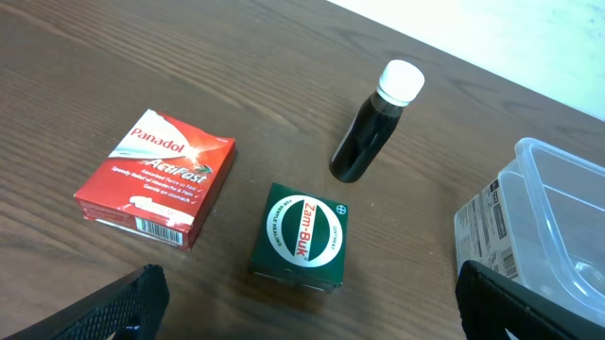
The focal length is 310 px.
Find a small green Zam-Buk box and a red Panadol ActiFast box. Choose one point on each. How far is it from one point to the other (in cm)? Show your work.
Small green Zam-Buk box: at (301, 241), depth: about 21.1 cm
Red Panadol ActiFast box: at (147, 194), depth: about 19.4 cm
Offset across the image: about 10.3 cm
Depth offset = 21.1 - 19.4 = 1.7 cm
Total distance = sqrt(offset across the image^2 + depth offset^2) = sqrt(10.3^2 + 1.7^2) = 10.4 cm
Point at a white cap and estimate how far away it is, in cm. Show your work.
Location: (402, 78)
Edges: (389, 102), (410, 64)
Apparent size = sqrt((410 - 389)^2 + (102 - 64)^2) = 43 px
Real size: about 3.2 cm
Distance from the camera = focal length * real size / apparent size = 310 * 3.2 / 43 = 23.1 cm
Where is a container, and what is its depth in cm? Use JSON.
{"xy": [530, 225], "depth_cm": 21.1}
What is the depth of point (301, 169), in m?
0.282
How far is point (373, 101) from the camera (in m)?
0.234
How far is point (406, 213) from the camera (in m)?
0.286
